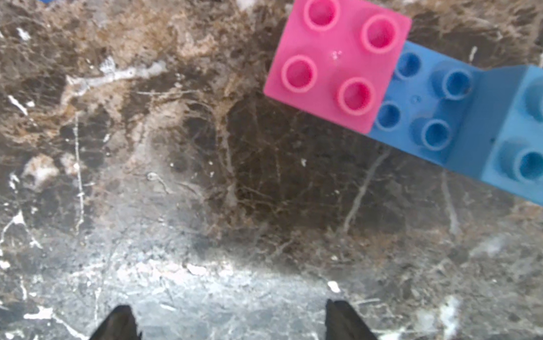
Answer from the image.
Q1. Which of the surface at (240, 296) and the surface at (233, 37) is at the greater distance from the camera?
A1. surface at (240, 296)

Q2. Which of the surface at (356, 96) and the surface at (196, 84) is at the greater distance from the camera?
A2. surface at (196, 84)

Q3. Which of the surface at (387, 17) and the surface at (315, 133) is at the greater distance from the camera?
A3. surface at (315, 133)

